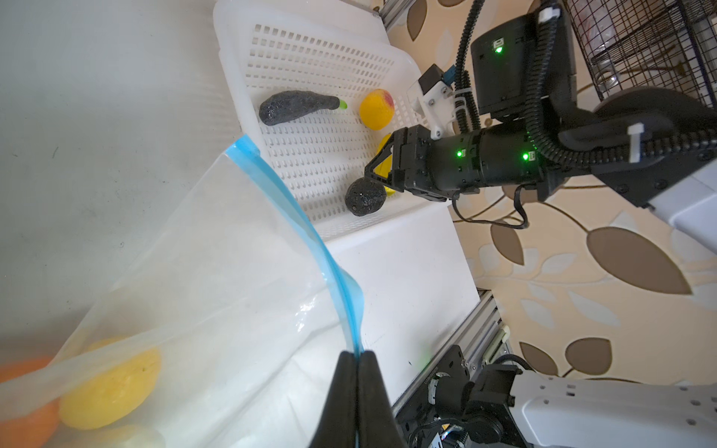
Now determine: the lemon or the peach, which is farther from the camera? Answer: the peach
Am I right that the peach is wider than 5.9 inches? Answer yes or no. Answer: no
Give me the direct distance from the lemon at (112, 391) to the peach at (376, 108). Answer: about 18 inches
